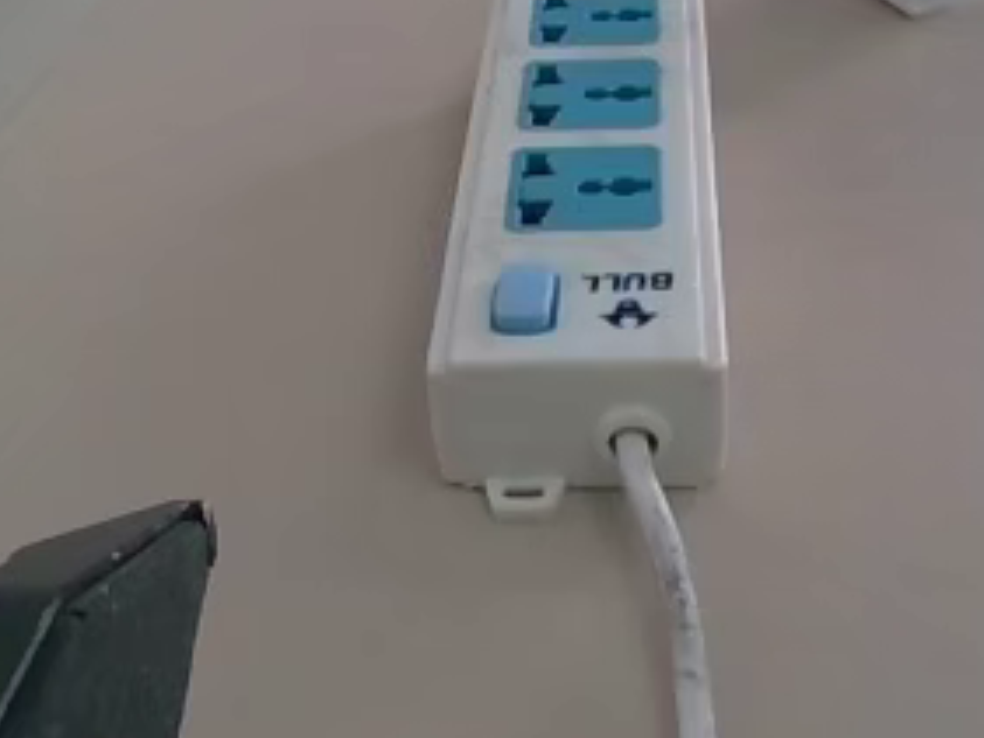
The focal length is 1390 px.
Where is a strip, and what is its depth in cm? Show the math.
Position in the image: (579, 211)
Opposite edges: (446, 241), (716, 241)
Span in pixels = 716 - 446 = 270 px
Real span ~ 5.4 cm
Depth = focal length * real span / span in pixels = 1390 * 5.4 / 270 = 27.8 cm
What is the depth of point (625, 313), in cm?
25.7
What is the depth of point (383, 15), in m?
0.436
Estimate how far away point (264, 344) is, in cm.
32.0
